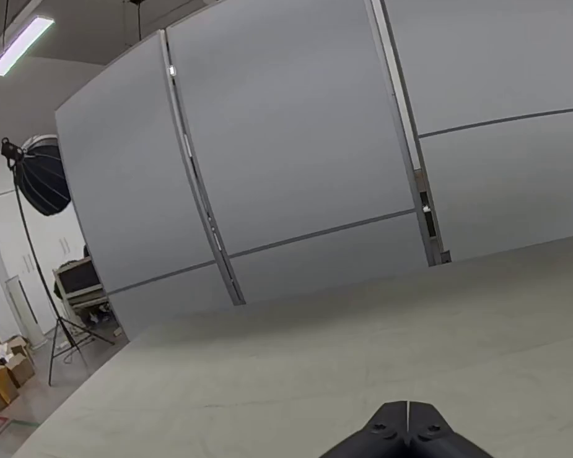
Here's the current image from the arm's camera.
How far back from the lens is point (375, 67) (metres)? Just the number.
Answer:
1.34
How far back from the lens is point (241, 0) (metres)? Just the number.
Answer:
1.47
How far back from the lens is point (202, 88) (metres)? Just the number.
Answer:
1.61
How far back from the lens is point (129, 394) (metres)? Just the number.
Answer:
0.92
